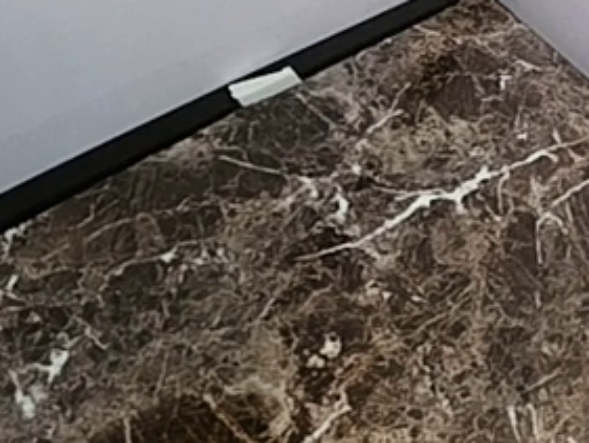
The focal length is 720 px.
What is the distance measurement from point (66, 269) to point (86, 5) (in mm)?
150

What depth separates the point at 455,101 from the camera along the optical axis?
1.960ft

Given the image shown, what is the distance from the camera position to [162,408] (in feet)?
1.203

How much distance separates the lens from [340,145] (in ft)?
1.712

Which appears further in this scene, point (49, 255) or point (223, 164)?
point (223, 164)

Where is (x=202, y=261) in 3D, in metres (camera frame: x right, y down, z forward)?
(-0.055, 0.024, 0.429)

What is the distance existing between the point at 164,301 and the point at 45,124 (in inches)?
5.08

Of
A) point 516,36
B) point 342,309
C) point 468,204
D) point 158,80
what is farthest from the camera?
point 516,36

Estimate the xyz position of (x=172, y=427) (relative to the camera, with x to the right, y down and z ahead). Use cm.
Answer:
(-6.1, 10.8, 36.3)

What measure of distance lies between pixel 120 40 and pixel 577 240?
0.375m

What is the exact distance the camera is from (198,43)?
47.7 centimetres

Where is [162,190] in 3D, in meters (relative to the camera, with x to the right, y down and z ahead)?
(-0.084, -0.020, 0.450)

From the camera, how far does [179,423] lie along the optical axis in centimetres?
36.5

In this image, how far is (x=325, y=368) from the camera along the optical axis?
0.413 meters

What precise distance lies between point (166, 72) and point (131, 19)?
0.232 ft

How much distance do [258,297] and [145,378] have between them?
88mm

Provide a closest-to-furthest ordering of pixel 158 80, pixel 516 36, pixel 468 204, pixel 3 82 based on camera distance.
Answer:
pixel 3 82 < pixel 158 80 < pixel 468 204 < pixel 516 36

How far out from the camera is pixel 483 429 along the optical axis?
1.382 feet

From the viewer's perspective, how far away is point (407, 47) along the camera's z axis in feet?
2.046

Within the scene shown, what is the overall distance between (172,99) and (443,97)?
23.2cm

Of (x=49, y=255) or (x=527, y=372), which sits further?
(x=527, y=372)

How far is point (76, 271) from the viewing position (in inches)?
15.63
